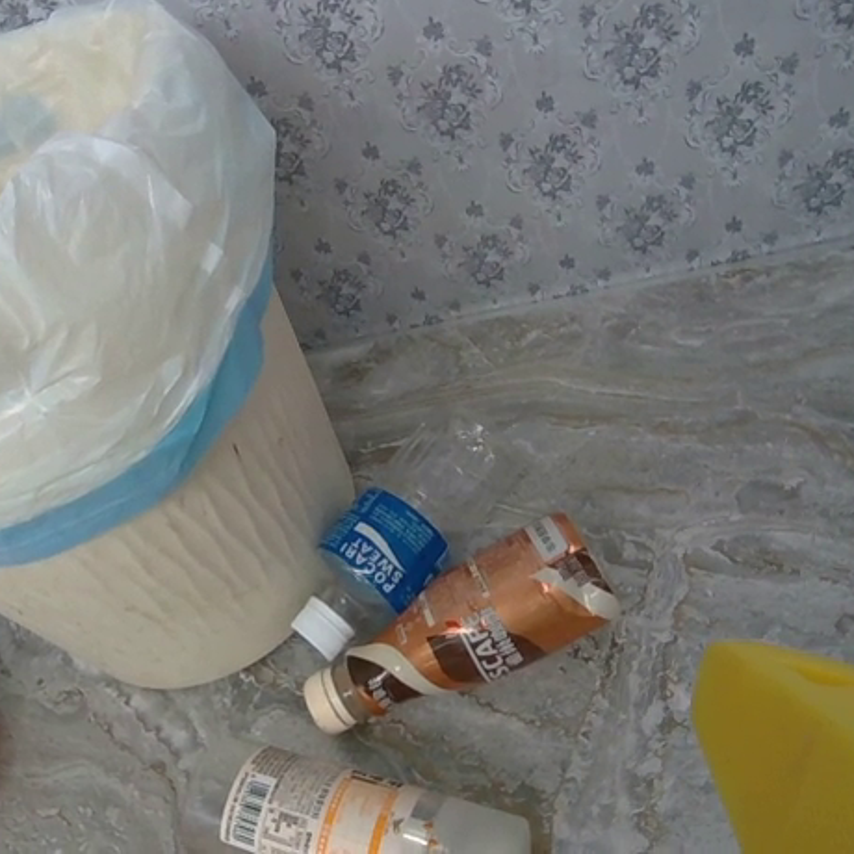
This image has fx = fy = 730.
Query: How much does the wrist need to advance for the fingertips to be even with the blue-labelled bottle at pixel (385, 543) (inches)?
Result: 9.8 inches along the approach axis.
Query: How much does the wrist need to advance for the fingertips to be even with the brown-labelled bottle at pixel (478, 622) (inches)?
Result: 7.9 inches along the approach axis.
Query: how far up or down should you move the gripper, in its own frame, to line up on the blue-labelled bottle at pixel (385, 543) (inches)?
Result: The up/down move of the end effector in its own frame that lines it up with the blue-labelled bottle at pixel (385, 543) is 6.1 inches down.
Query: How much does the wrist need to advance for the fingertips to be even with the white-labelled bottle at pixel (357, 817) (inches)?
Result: 5.2 inches along the approach axis.
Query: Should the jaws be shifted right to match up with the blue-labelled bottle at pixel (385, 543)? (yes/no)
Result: yes
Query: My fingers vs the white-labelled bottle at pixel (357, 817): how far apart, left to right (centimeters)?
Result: Close to 1.1 centimeters to the right.
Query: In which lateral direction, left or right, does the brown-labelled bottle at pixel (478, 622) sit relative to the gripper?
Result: For the brown-labelled bottle at pixel (478, 622), it's right.
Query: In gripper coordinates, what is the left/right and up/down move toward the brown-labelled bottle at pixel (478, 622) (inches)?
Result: Move the gripper 2.8 inches to the right and 6.6 inches down.
